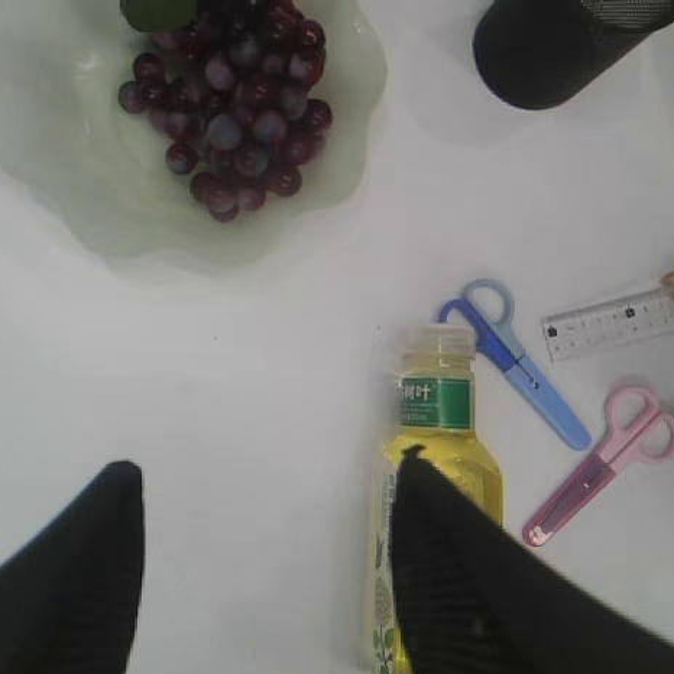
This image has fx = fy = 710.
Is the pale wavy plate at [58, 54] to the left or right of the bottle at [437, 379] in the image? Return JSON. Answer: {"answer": "left"}
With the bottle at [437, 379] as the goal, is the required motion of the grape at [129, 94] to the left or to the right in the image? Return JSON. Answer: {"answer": "right"}
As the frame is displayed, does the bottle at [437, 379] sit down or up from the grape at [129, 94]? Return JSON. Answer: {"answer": "down"}
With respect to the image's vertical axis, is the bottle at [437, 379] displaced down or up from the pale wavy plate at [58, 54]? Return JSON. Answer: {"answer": "down"}
